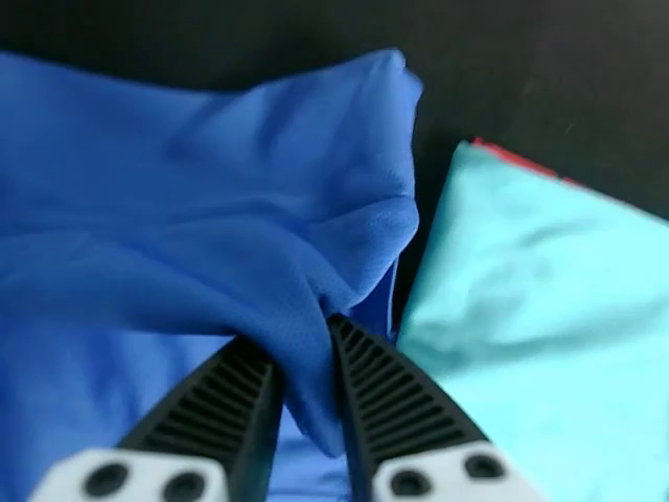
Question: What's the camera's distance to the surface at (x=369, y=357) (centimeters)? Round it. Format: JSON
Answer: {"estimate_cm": 11}

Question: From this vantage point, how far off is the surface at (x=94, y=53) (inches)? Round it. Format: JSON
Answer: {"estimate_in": 9}

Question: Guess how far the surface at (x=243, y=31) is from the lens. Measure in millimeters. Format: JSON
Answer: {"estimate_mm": 245}

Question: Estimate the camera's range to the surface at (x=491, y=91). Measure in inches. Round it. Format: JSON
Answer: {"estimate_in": 11}

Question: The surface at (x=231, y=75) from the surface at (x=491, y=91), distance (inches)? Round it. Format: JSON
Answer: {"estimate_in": 6}

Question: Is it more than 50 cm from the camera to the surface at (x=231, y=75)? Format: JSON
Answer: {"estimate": false}

